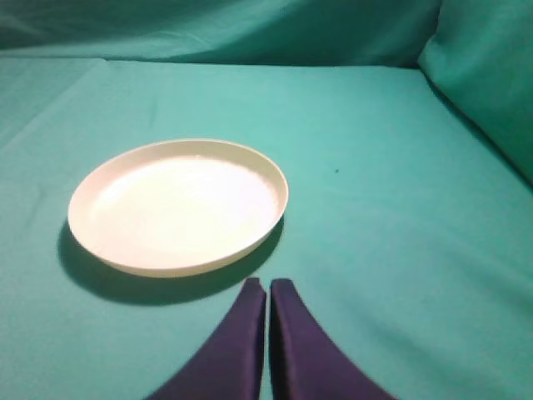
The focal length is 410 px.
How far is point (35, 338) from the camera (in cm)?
26.4
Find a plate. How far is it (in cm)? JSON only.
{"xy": [176, 204], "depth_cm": 37.6}
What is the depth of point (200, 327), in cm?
27.0
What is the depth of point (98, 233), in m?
0.335
